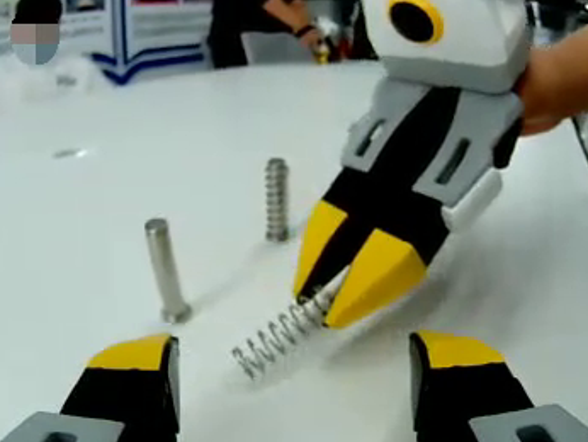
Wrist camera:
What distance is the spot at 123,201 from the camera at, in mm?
306 millimetres or so.
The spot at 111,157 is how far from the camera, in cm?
The spot at 111,157 sits about 40.9 centimetres away.
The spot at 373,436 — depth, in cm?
12.7 centimetres from the camera.
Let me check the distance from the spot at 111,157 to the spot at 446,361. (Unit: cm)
Around 43.6 centimetres, point to point.
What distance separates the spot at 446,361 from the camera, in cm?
It's about 8.8 centimetres away.
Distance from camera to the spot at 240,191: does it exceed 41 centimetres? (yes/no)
no
